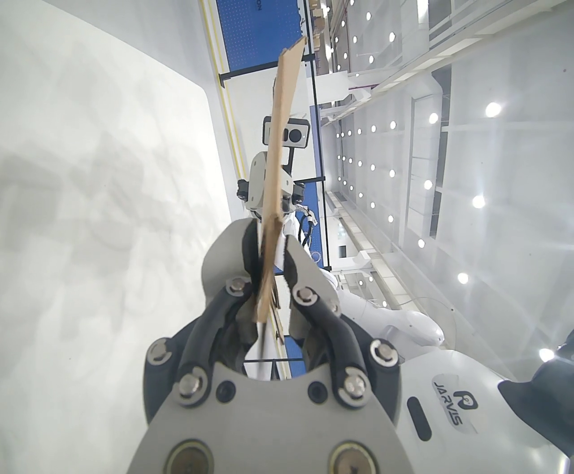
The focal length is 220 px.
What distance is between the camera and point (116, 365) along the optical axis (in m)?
0.24

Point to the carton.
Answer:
(278,148)

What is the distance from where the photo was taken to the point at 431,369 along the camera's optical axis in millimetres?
377

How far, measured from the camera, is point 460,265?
381.6cm

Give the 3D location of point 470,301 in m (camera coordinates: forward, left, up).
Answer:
(3.684, -3.545, -1.091)

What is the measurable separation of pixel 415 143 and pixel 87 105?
577.2cm

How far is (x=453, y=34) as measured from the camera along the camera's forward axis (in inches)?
104.10

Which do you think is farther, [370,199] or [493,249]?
[370,199]

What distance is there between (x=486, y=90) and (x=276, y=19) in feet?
10.12

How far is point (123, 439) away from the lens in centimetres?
23.3

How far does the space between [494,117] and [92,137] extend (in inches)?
177.64

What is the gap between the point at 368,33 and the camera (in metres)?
4.63

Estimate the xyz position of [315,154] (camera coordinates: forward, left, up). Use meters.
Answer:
(2.788, -0.538, 1.133)

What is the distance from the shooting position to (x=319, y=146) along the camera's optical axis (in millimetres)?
2747

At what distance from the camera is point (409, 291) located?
5.16 meters

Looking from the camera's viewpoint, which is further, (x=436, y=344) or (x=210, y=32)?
(x=210, y=32)

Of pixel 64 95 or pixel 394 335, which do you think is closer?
pixel 64 95

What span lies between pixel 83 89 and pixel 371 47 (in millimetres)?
6603
